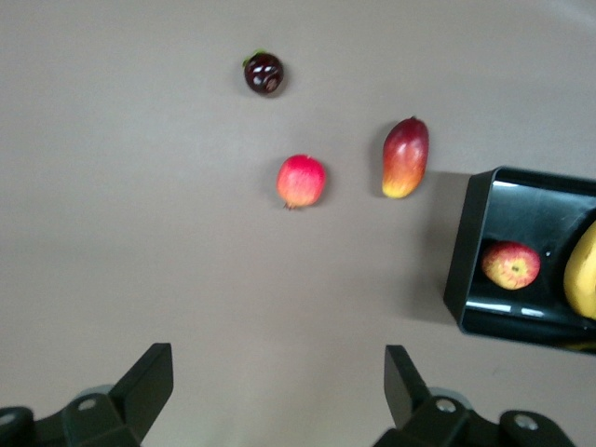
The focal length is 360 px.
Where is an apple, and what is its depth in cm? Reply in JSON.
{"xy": [509, 263], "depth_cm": 53.2}
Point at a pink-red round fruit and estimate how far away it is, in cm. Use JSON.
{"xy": [301, 177], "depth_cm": 52.6}
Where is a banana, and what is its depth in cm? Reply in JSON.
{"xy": [580, 269], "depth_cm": 54.9}
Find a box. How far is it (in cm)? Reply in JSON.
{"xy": [541, 209], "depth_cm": 58.1}
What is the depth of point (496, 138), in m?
0.570
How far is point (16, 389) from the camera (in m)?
0.690
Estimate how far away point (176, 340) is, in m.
0.654
